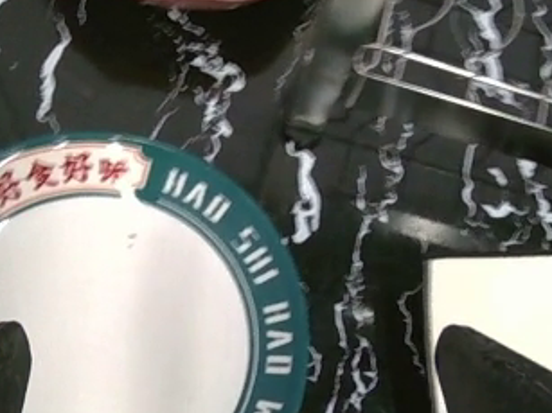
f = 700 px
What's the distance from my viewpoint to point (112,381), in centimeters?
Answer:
31.9
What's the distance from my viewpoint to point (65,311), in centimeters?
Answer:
32.7
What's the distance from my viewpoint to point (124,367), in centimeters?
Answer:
32.2
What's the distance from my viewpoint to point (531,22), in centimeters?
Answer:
44.3
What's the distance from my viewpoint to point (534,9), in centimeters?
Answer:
44.7
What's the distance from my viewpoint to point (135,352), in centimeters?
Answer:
32.5
